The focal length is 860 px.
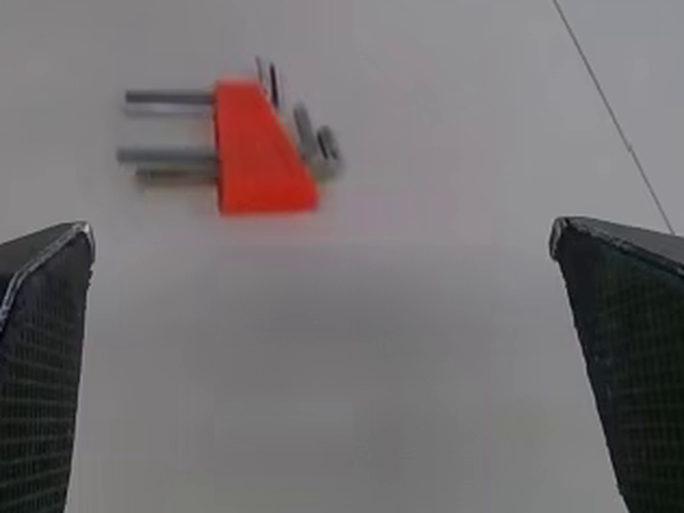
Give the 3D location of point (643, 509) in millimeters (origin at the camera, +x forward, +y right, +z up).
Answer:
(88, 28, -24)

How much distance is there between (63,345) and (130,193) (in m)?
0.166

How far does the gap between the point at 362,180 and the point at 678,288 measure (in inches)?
7.72

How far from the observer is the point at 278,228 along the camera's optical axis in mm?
253

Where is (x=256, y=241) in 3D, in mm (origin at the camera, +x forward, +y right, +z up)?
(248, -25, 4)

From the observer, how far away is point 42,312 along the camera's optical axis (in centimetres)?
7.6

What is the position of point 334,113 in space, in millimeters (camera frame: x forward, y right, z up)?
(284, -3, 47)

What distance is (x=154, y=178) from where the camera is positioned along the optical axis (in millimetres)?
250

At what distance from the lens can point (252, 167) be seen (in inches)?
9.80

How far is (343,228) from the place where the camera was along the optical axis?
0.851 ft

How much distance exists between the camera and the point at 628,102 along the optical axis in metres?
0.327

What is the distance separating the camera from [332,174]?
270mm

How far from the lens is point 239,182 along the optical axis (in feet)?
0.805

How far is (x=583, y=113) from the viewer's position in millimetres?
325
